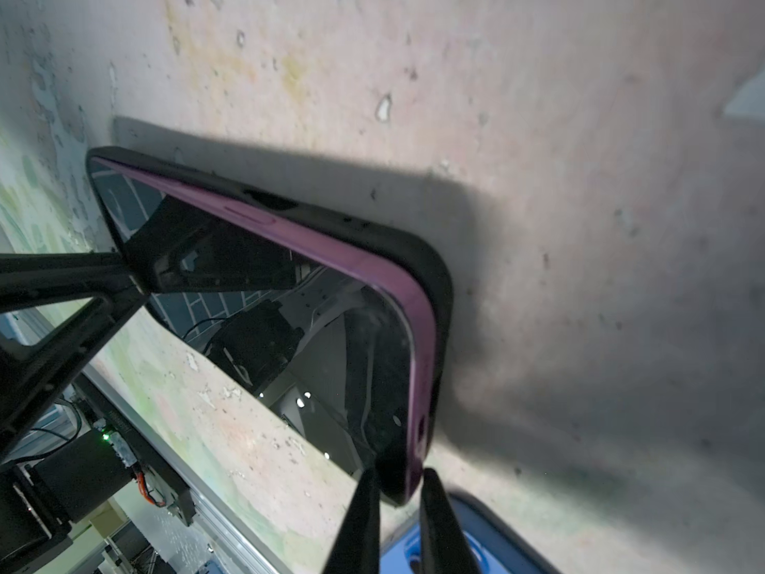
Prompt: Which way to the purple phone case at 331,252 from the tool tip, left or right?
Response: Left.

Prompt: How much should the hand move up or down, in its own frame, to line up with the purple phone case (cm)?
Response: Up 6.0 centimetres.

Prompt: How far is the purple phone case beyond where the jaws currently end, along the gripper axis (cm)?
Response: 0.7 centimetres.

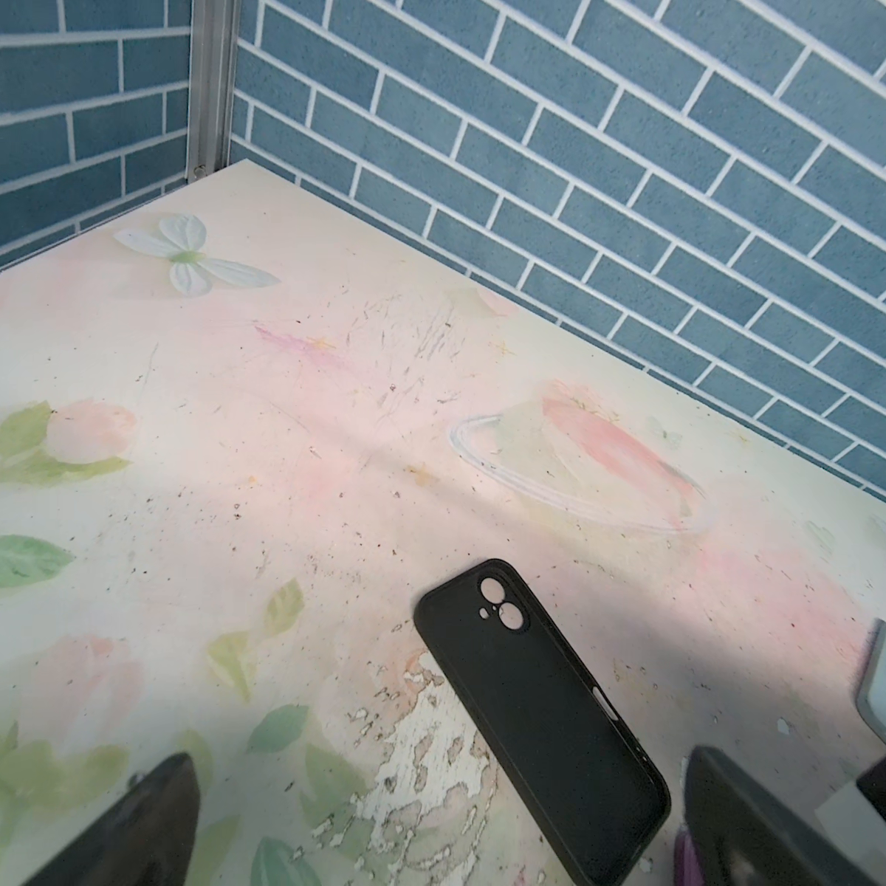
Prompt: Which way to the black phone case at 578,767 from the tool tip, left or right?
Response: Right.

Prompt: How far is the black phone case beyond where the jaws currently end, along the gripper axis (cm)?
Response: 10.4 centimetres.

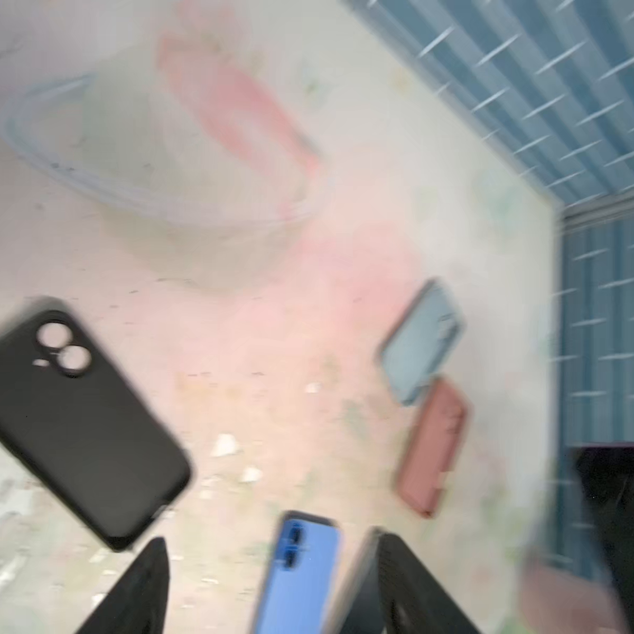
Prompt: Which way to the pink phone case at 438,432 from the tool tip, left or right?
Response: Right.

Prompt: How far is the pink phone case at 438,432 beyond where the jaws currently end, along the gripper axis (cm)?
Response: 28.4 centimetres.

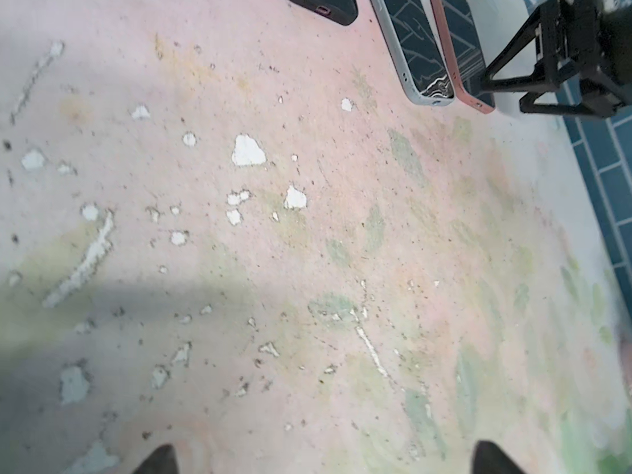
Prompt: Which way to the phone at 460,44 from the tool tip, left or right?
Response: Right.

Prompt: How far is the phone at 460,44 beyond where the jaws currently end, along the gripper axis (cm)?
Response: 38.4 centimetres.

